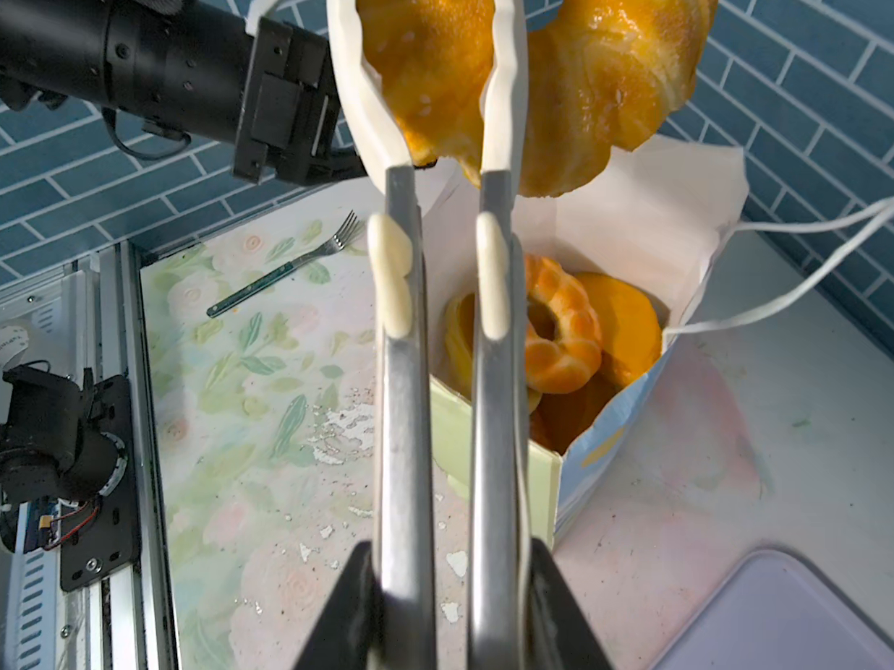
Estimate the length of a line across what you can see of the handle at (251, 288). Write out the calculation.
Real size ≈ 13.0 cm
Endpoints: (207, 314), (301, 261)
Size in the image = sqrt((301 - 207)^2 + (314 - 261)^2) = 108 px
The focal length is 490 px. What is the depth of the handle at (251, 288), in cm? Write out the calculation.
Distance from the camera = focal length * real size / size in the image = 490 * 13.0 / 108 = 59.0 cm
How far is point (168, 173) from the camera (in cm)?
65.3
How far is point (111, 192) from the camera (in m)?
0.64
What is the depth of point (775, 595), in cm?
39.6
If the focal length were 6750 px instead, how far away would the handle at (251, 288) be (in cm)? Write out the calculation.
Distance from the camera = focal length * real size / size in the image = 6750 * 13.0 / 108 = 812.5 cm
